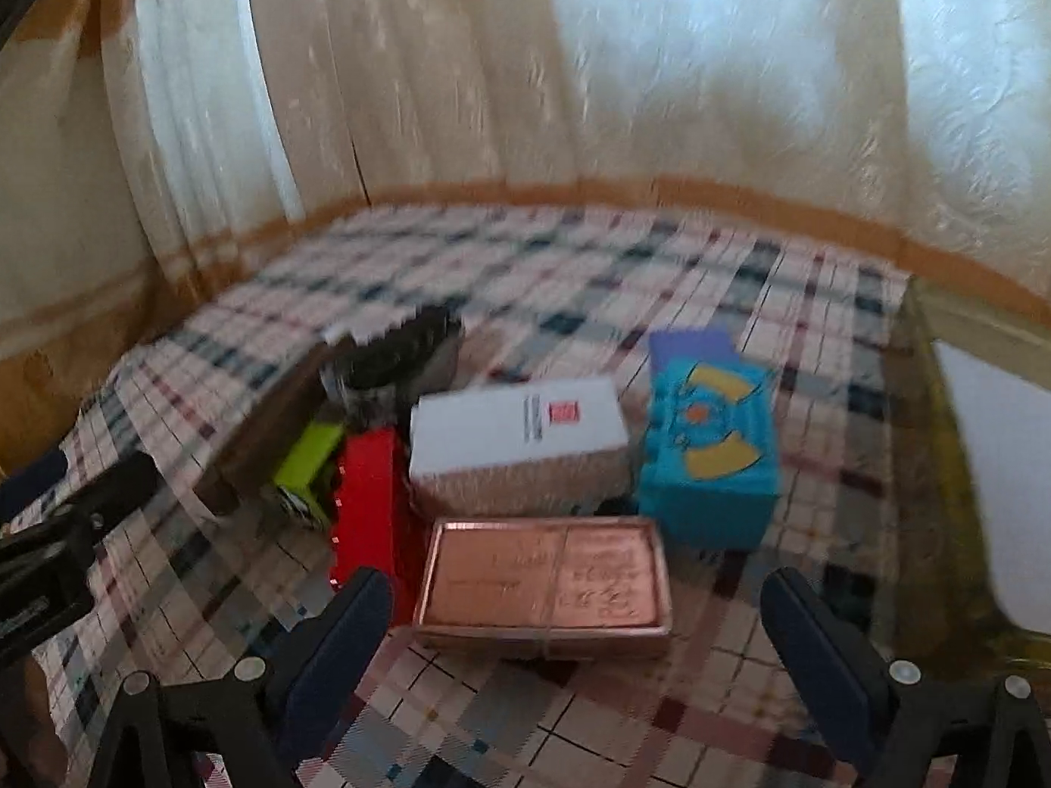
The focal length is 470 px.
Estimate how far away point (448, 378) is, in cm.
21.0
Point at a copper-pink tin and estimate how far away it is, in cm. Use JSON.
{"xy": [542, 587], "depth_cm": 12.8}
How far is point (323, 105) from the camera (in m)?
0.40
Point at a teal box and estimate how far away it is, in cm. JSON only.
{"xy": [710, 447], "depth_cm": 14.1}
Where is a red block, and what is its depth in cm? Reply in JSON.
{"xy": [368, 515], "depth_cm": 13.4}
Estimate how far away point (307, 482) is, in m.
0.15
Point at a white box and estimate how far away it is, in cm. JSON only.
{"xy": [516, 425], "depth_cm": 16.3}
